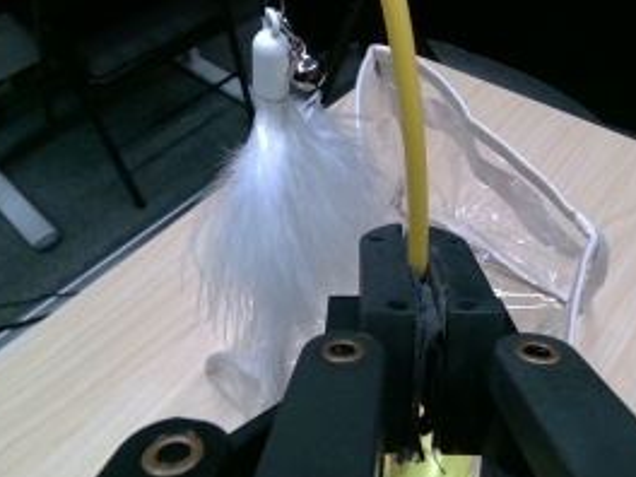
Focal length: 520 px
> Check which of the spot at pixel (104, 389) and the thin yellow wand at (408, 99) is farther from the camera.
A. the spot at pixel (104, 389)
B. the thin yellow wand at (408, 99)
A
